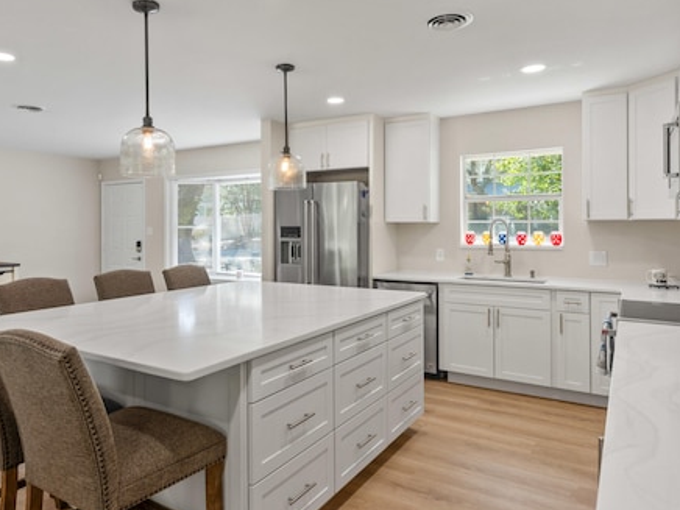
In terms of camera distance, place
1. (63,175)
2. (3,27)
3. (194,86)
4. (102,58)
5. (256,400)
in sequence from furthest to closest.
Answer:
(63,175)
(194,86)
(102,58)
(3,27)
(256,400)

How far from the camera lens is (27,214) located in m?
6.33

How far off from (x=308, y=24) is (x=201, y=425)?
198cm

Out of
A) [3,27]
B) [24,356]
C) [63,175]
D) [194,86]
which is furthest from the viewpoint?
[63,175]

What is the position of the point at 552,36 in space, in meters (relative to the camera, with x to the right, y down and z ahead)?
(1.15, -1.20, 2.85)

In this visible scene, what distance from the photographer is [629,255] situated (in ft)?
13.9

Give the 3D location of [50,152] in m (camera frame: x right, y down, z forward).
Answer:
(-3.91, -1.39, 6.40)

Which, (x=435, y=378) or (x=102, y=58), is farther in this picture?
(x=435, y=378)

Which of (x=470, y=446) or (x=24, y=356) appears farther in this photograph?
(x=470, y=446)

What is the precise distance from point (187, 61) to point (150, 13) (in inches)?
28.0

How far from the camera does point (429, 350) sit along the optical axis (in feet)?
14.7

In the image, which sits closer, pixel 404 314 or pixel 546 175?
pixel 404 314

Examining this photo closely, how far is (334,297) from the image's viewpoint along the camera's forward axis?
3126 millimetres

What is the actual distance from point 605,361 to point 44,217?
6.66 meters

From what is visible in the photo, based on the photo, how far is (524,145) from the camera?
4.57m

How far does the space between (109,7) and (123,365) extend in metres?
1.69

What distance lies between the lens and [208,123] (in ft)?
16.0

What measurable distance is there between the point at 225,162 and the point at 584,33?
172 inches

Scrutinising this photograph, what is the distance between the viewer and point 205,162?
637 cm

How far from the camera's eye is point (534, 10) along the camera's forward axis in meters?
2.48

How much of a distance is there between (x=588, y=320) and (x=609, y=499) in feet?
10.9

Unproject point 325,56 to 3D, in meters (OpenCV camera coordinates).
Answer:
(-0.10, -1.22, 3.06)

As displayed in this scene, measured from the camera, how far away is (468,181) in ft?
15.9
